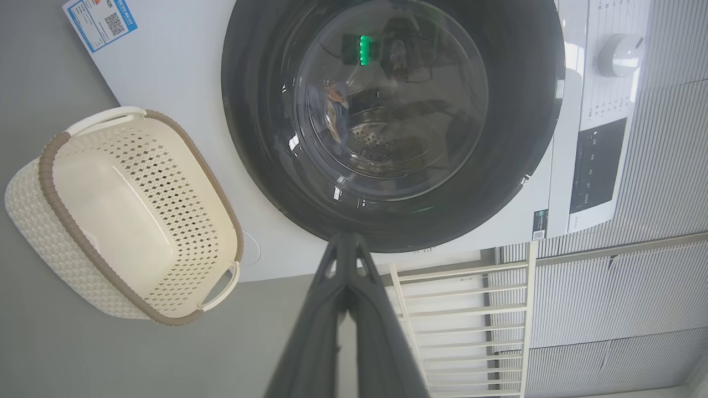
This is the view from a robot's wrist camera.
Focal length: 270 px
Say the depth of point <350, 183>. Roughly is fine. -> 47 centimetres
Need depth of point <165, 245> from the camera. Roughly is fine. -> 48 centimetres
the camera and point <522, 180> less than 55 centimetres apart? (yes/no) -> yes
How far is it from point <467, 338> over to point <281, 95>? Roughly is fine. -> 208 centimetres
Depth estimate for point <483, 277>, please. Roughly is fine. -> 160 centimetres
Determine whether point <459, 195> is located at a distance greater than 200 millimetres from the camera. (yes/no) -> yes
